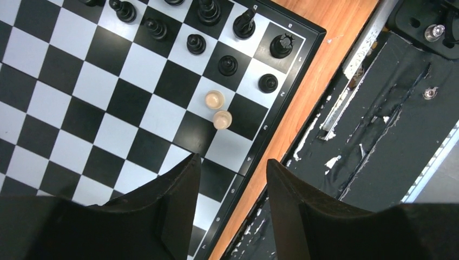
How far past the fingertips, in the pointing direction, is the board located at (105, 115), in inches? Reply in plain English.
For the fingertips to be even with the board, the arm must advance 2.3 in.
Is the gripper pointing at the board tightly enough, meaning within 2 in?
No
